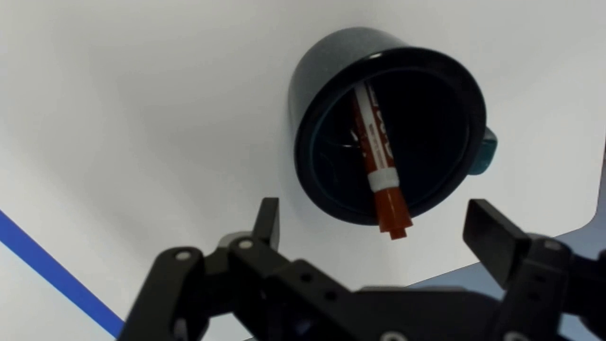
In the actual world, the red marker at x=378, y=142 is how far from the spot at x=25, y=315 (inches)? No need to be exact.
15

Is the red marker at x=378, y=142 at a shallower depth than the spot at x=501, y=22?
Yes

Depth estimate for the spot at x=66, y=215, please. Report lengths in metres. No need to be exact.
0.29

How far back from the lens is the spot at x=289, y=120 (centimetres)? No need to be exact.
26

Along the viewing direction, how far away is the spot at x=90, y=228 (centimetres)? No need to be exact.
29

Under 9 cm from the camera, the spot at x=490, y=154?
No

